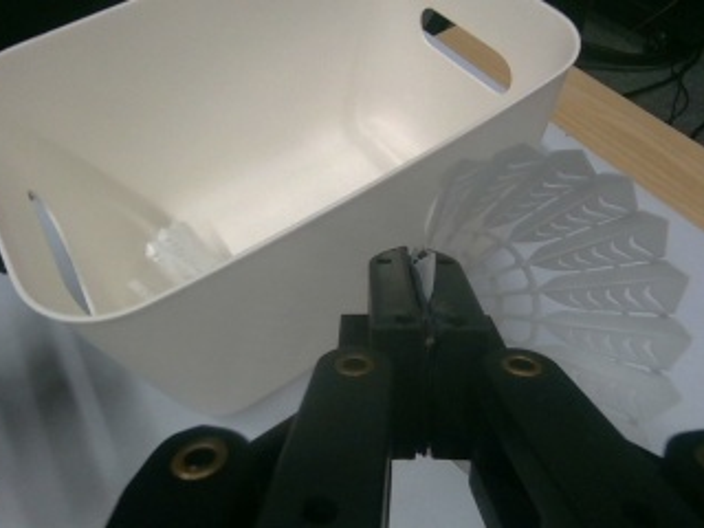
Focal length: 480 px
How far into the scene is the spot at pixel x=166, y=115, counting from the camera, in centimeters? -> 31.0
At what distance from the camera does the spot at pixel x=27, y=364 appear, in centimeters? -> 31.0
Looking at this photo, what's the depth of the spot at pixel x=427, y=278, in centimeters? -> 10.7
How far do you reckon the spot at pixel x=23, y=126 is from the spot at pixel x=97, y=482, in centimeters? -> 19.8
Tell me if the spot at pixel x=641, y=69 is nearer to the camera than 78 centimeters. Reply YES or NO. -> NO
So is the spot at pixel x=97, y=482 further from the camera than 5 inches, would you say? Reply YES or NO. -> YES
